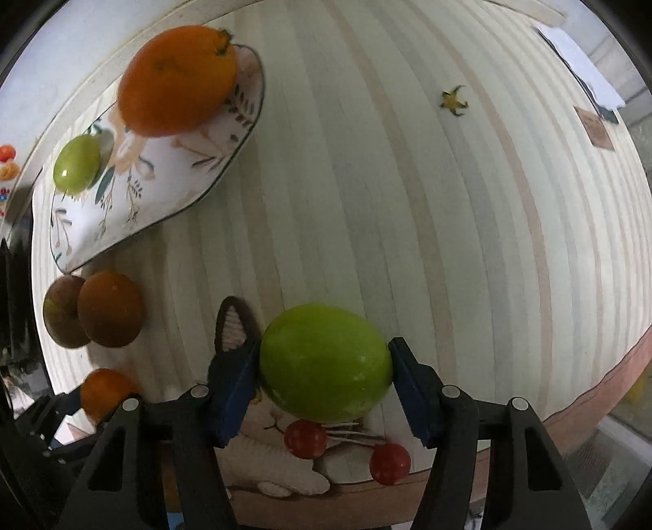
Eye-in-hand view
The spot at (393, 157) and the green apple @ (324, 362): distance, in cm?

My estimate is 11.8 centimeters.

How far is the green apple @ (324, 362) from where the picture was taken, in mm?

Close to 89 millimeters.

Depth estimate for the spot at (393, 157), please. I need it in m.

Its depth is about 0.133 meters.

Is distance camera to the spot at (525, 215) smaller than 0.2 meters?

yep

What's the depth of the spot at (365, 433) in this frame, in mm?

136 millimeters.

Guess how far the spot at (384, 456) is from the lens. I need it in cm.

About 12.0 centimeters.

